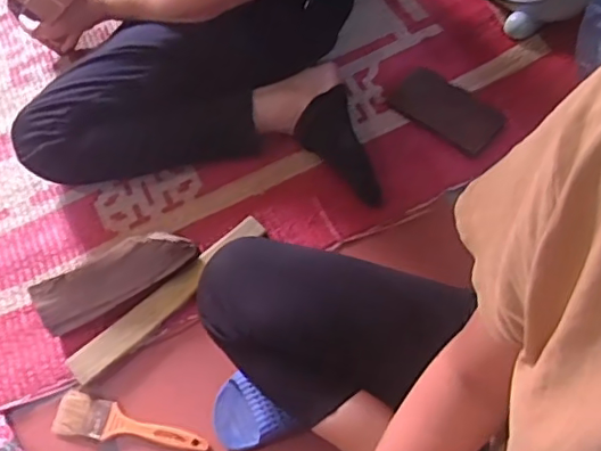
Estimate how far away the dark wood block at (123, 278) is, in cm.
77.7
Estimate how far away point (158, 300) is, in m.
0.776
